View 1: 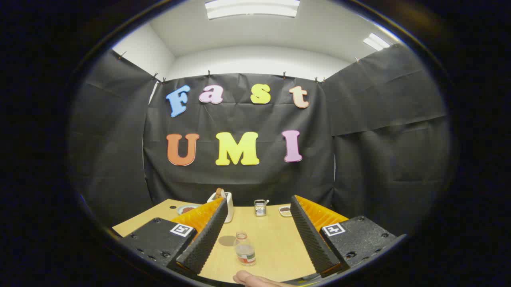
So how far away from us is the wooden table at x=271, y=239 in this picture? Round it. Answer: Approx. 48 cm
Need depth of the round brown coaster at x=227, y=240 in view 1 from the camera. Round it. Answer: Approx. 46 cm
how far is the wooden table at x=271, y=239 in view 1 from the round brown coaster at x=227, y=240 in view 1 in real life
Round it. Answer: Approx. 21 cm
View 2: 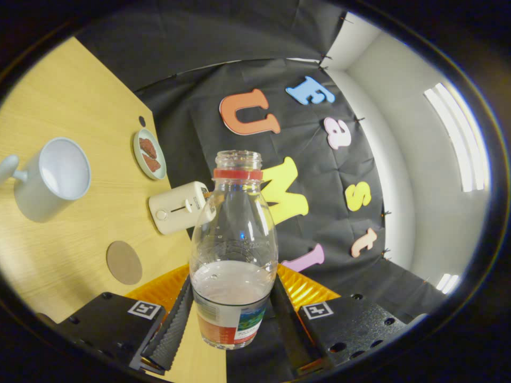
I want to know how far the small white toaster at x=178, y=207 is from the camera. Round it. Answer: Approx. 44 cm
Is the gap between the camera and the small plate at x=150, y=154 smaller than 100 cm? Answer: Yes
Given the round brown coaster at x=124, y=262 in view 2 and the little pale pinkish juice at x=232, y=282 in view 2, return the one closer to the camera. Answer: The little pale pinkish juice
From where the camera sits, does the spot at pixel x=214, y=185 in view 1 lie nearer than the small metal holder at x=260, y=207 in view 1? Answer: No
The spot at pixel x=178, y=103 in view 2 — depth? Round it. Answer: Approx. 78 cm
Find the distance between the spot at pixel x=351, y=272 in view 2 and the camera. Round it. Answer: Approx. 104 cm
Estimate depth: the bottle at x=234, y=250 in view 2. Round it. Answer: Approx. 9 cm
